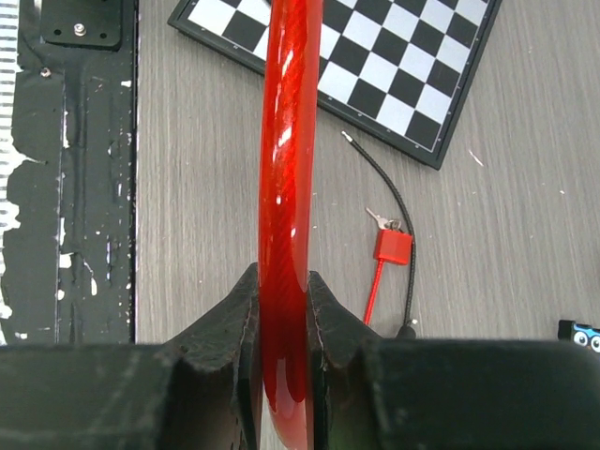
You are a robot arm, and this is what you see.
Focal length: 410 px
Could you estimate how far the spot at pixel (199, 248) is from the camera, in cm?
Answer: 38.3
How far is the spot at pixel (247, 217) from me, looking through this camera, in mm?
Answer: 399
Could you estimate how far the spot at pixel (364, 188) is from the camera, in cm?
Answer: 43.4
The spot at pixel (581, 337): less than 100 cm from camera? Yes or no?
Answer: Yes.
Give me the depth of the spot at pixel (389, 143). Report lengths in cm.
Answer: 43.0
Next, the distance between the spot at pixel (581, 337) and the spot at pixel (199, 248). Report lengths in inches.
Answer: 16.8
